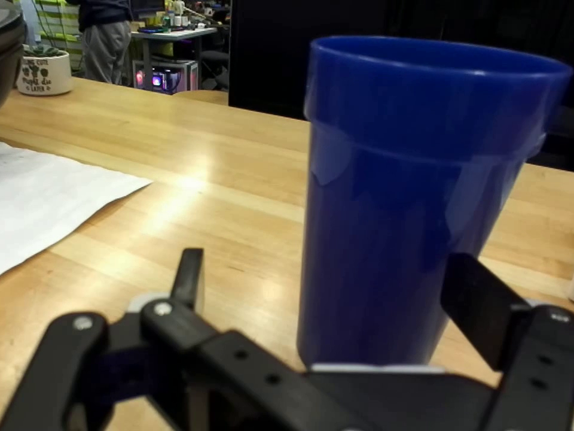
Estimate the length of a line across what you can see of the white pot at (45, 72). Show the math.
Actual size ≈ 5.6 cm
Opposite edges: (42, 58), (45, 95)
Size in pixels = √((45 - 42)² + (95 - 58)²) = 37 px
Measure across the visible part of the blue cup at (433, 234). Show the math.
Actual size ≈ 13.7 cm
Opposite edges: (429, 357), (440, 41)
Size in pixels = √((440 - 429)² + (357 - 41)²) = 316 px
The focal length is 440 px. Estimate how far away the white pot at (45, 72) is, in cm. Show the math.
Distance from the camera = focal length × actual size / size in pixels = 440 × 5.6 / 37 = 66.6 cm
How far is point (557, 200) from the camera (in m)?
0.43
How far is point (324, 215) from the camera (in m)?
0.17
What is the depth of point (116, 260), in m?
0.29
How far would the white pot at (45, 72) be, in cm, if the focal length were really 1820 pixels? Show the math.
Distance from the camera = focal length × actual size / size in pixels = 1820 × 5.6 / 37 = 275.5 cm
